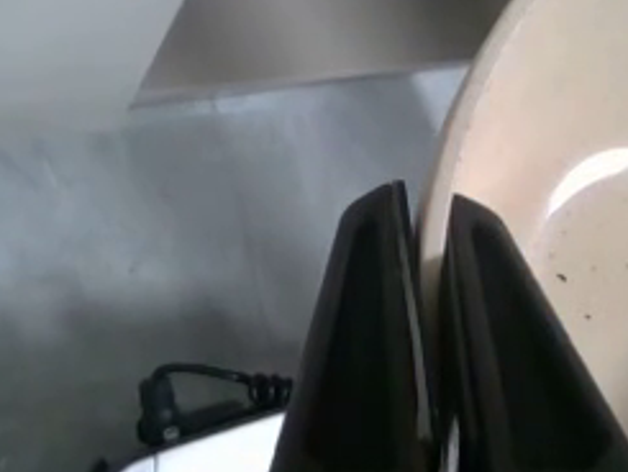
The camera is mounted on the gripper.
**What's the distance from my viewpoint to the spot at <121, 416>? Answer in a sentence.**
It's about 770 mm away.

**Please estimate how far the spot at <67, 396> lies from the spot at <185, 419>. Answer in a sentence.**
They're about 222 mm apart.

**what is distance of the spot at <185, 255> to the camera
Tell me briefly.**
Roughly 819 mm from the viewpoint.

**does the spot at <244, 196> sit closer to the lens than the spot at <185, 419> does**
no

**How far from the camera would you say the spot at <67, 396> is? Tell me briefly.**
Roughly 756 mm from the viewpoint.

